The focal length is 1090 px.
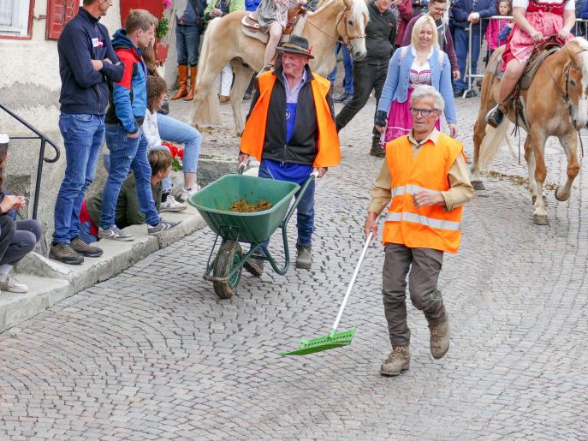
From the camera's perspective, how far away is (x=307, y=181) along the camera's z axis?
9385 millimetres

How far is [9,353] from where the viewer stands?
24.6ft

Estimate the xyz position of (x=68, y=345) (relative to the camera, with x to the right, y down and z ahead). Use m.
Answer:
(-1.60, 0.89, 7.75)

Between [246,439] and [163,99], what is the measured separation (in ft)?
18.9

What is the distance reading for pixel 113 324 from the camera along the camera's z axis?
8257 mm

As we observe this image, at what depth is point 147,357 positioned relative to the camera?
7640 millimetres

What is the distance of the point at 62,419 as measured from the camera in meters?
6.53

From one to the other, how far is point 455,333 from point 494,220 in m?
3.89

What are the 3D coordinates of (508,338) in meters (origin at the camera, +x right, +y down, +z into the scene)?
(1.69, 0.93, 8.65)

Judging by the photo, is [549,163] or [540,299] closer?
[540,299]

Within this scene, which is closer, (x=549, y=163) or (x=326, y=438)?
(x=326, y=438)

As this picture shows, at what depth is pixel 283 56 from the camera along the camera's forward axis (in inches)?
372

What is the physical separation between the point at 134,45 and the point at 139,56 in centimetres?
15

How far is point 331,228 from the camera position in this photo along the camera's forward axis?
37.6ft

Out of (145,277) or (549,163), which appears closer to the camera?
(145,277)

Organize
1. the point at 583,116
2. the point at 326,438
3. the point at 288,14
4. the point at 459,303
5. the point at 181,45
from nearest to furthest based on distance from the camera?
the point at 326,438 < the point at 459,303 < the point at 583,116 < the point at 288,14 < the point at 181,45

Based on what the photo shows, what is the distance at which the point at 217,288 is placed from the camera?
888cm

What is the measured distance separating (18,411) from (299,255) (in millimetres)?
4049

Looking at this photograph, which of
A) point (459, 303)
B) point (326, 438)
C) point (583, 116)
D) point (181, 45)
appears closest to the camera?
point (326, 438)

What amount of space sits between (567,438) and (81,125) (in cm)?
465

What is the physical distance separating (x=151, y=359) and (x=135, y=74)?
314 cm

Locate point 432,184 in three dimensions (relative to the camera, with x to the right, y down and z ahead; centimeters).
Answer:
(95, -25, 748)

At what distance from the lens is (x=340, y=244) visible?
11.0 m
